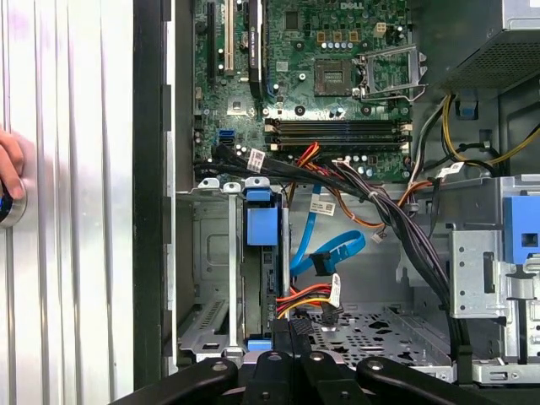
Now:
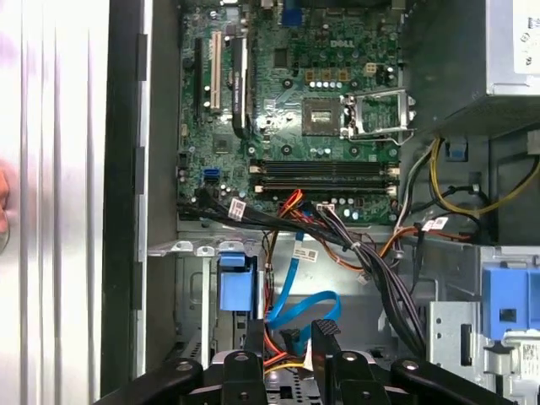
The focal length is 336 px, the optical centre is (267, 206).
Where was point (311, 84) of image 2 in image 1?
[323, 46]
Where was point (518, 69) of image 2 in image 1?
[534, 4]
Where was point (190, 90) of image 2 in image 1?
[203, 54]
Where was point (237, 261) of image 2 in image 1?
[263, 195]
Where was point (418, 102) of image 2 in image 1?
[429, 58]
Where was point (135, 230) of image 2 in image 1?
[164, 165]
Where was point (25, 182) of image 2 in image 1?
[42, 152]
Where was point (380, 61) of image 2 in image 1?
[389, 22]
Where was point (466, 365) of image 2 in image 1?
[489, 292]
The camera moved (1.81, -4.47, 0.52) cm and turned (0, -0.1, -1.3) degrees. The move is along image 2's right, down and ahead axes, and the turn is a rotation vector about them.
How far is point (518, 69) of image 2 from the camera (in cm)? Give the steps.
Same point in image 1: (534, 4)
Lens distortion: small
With the camera's turn undone = (534, 4) rotated by (0, 0.1, 1.3) degrees = (539, 10)
Parallax in y = 10 - 69 = -59 px
Pixels from centre = 10 - 206 = -196 px
Depth = (focal length * move down - pixels from centre * move ahead) / parallax = (336 * (-4.47) - (-196) * 0.52) / (-59) = (-1501.92 - (-101.92)) / (-59) = -1400 / (-59) = 23.7 cm
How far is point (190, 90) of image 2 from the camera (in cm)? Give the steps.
Same point in image 1: (203, 54)
Lens distortion: small
With the camera's turn undone = (203, 54) rotated by (0, 0.1, 1.3) degrees = (207, 53)
Parallax in y = 53 - 90 = -37 px
Pixels from centre = 53 - 206 = -153 px
Depth = (focal length * move down - pixels from centre * move ahead) / parallax = (336 * (-4.47) - (-153) * 0.52) / (-37) = (-1501.92 - (-79.56)) / (-37) = -1422.36 / (-37) = 38.4 cm
